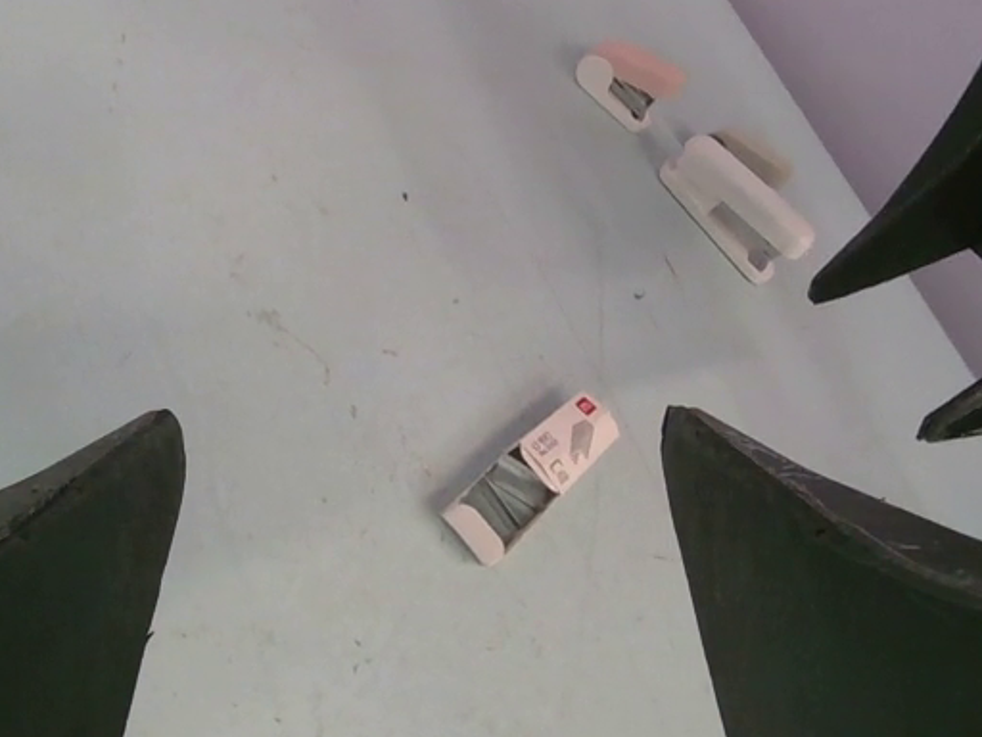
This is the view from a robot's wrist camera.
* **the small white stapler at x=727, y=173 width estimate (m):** 0.102
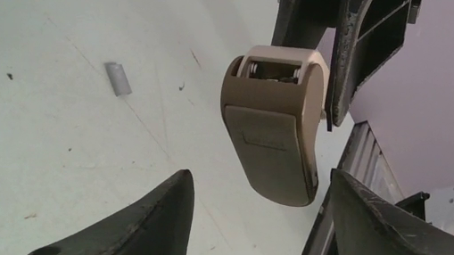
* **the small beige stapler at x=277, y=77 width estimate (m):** 0.030
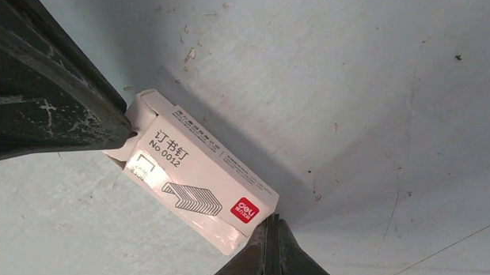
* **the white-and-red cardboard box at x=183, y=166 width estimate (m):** 0.032
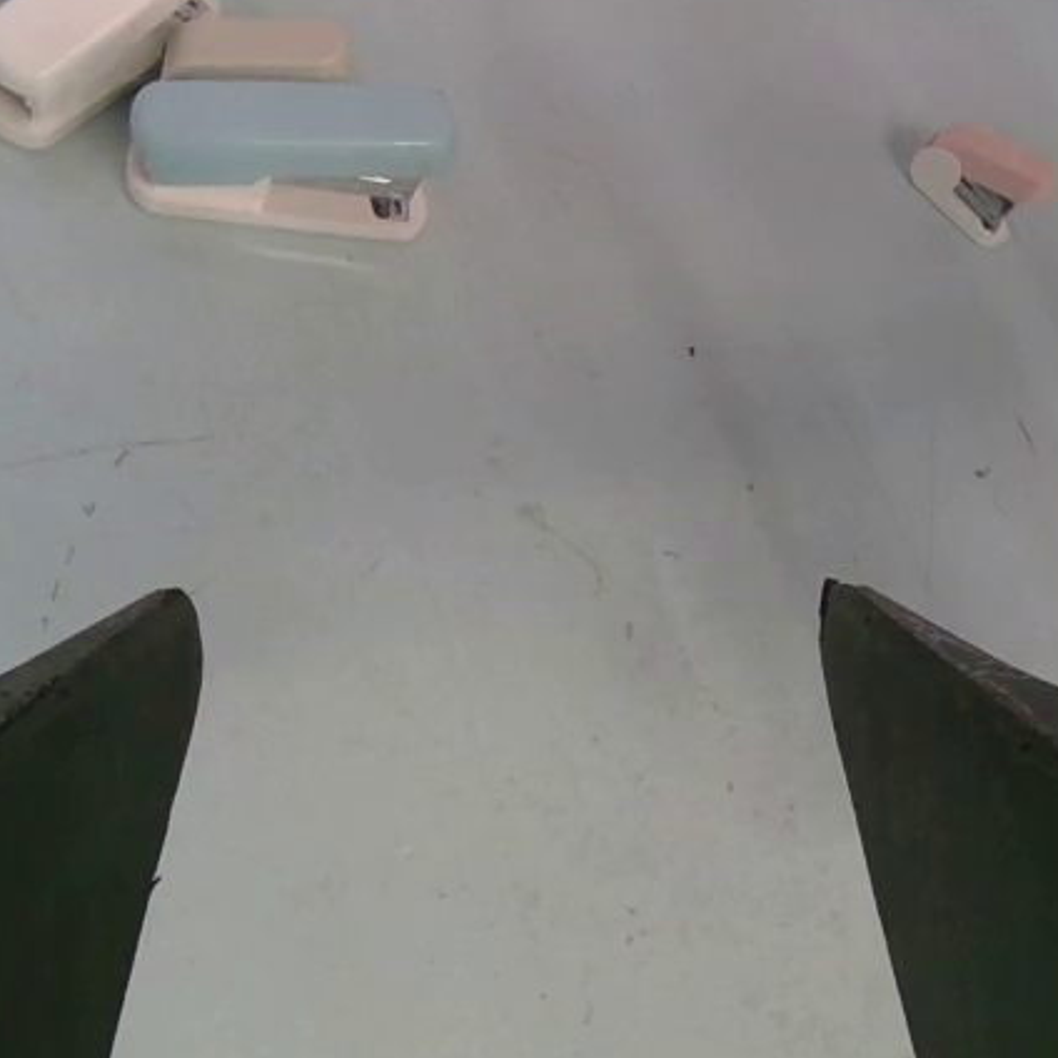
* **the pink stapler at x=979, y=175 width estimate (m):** 0.056
